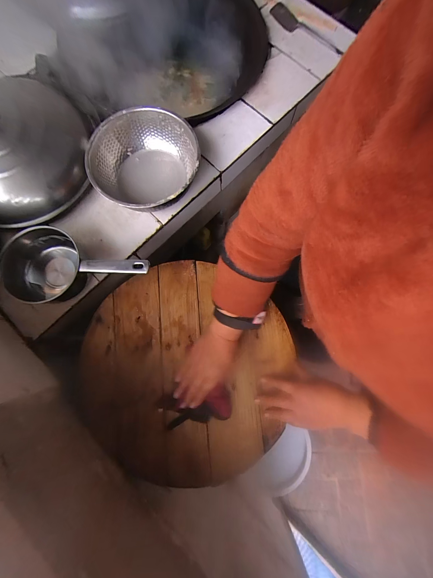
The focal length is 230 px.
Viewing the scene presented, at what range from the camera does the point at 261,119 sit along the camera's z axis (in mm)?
618

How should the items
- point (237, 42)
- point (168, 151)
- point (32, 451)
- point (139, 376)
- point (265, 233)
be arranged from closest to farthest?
point (265, 233), point (32, 451), point (139, 376), point (168, 151), point (237, 42)

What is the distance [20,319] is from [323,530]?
1.442 metres

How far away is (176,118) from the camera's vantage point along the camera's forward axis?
52.5 cm

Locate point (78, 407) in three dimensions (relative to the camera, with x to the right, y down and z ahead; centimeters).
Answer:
(-29.2, 25.1, 49.3)

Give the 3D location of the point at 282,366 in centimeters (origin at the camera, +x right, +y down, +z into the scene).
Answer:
(14.1, 16.5, 49.4)

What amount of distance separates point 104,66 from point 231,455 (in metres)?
1.066

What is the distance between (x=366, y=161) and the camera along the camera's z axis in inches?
5.42

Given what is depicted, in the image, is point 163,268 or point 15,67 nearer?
point 163,268

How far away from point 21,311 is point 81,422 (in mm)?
275

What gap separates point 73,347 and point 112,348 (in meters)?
0.104

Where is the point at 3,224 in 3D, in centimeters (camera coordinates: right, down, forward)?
(-49.7, -15.1, 54.1)

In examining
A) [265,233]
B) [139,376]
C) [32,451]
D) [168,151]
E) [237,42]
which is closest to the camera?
[265,233]

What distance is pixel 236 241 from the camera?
0.336 metres

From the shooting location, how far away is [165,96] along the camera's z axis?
0.739m

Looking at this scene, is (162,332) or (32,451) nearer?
(32,451)

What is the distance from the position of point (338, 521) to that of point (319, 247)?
139.5 centimetres

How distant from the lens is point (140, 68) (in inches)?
28.14

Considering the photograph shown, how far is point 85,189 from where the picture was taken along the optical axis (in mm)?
573

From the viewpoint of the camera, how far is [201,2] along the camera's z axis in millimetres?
652

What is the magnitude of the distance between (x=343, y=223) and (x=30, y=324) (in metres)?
0.624

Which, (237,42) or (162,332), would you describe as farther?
(237,42)

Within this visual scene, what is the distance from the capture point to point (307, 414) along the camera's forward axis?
41.5cm
